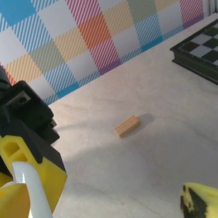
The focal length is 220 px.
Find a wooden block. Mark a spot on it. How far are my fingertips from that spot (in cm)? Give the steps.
Where the fingertips would meet: pixel (104, 194), depth ≈ 9.3 cm
Wooden block: pixel (126, 126), depth ≈ 51.6 cm
Ahead = object depth - fingertip depth = 51.6 - 9.3 = 42.3 cm
Right of the fingertips ≈ 5.9 cm
Down from the fingertips ≈ -0.2 cm
Distance = √(ahead² + right² + down²) = √(42.3² + 5.9² + (-0.2)²) = 42.7 cm
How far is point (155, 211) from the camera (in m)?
0.376
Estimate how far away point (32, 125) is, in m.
0.200
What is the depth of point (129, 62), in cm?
72.0
